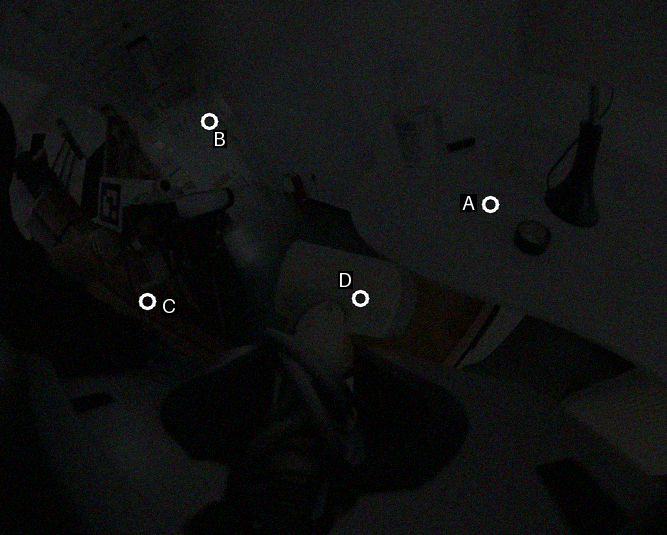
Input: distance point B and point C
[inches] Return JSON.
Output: {"result_in": 182.4}
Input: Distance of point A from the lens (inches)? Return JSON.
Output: {"result_in": 10.5}
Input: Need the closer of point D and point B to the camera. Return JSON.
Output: {"result": "point D"}
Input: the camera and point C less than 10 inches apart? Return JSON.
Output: {"result": false}
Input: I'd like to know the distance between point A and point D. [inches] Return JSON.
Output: {"result_in": 11.8}
